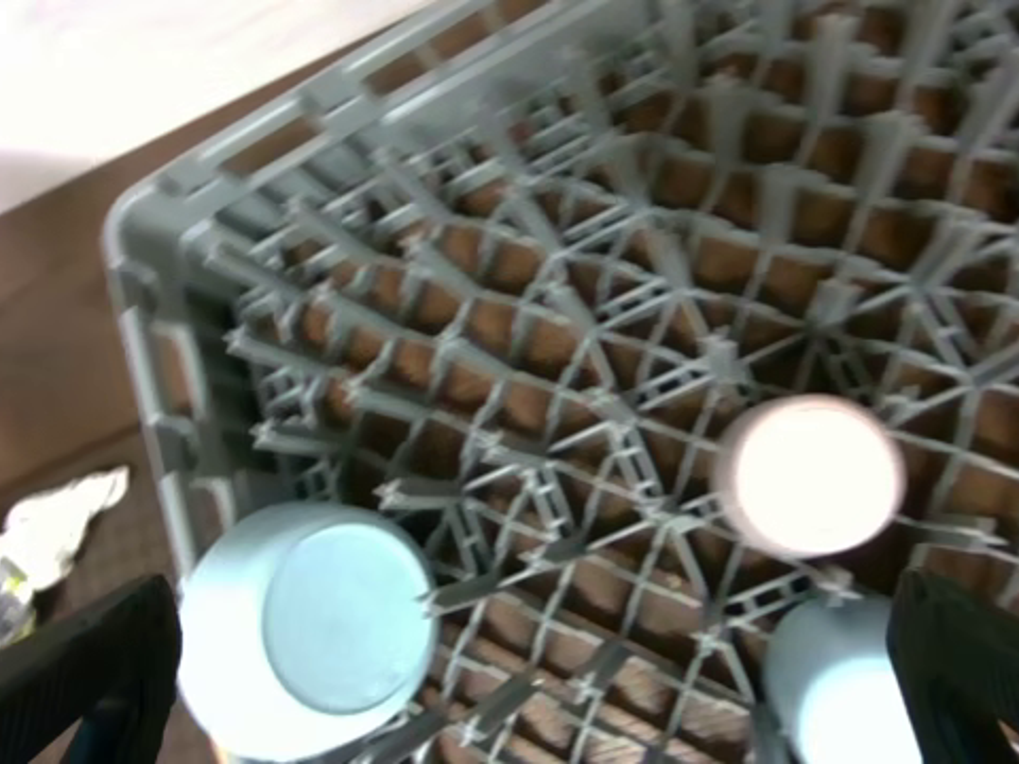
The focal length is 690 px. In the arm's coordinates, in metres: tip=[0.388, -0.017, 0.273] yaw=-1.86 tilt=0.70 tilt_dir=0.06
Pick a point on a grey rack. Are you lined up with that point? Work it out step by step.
Grey rack: at (603, 219)
Spot straight below the gripper: (689, 559)
Offset right in the picture ≈ -0.038 m
Offset up in the picture ≈ 0.185 m
Picture right, in the arm's axes = (cos(yaw), sin(yaw)) = (cos(-1.86), sin(-1.86)) = (-0.285, -0.958)
Picture up, in the arm's axes = (-sin(yaw), cos(yaw)) = (0.958, -0.285)
Move = offset right × picture right + offset up × picture up = -0.038 × (-0.285, -0.958) + 0.185 × (0.958, -0.285) = (0.188, -0.016) m
Goal = tip + move = (0.388, -0.017) + (0.188, -0.016) = (0.576, -0.033) m
Length of the move = √(0.188² + (-0.016)²) = 0.189 m
Lined up (within 0.02 m)? 0.189 ≥ 0.02, so no
